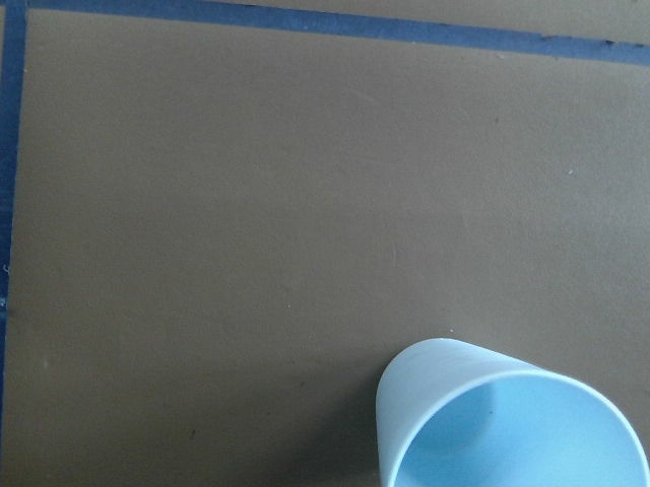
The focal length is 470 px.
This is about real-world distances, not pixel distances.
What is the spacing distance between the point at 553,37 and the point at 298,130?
0.412 ft

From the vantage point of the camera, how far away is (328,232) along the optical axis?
213mm

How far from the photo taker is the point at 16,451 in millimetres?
207

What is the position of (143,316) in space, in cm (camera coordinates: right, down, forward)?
(-8.0, 3.1, 20.9)

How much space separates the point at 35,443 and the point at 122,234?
0.329 ft

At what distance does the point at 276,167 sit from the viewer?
0.21 meters

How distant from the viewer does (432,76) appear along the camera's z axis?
0.705 ft

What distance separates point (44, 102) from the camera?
206mm

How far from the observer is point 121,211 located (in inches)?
8.20

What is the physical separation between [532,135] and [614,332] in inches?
3.93

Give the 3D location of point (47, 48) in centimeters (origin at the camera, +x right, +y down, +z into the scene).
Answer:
(-12.2, -8.7, 20.6)

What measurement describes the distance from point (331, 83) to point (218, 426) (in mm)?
162

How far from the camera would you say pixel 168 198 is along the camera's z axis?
0.21 metres

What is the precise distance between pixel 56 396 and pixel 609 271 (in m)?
0.26

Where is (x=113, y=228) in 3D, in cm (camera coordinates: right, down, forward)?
(-9.4, -0.8, 20.8)

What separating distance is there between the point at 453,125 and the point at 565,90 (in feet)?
0.18

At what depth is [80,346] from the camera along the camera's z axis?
20.8cm

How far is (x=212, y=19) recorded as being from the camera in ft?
0.69
